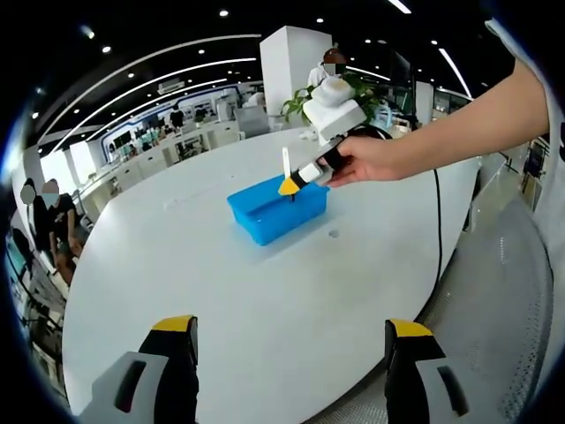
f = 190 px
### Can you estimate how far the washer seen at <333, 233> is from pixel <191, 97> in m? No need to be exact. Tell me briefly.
Roughly 5.6 m.

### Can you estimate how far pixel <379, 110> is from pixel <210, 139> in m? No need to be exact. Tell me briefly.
Roughly 2.5 m.

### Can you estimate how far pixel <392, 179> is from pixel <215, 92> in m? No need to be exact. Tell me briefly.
Roughly 5.7 m.

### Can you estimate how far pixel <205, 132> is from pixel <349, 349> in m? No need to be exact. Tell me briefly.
Roughly 2.9 m.

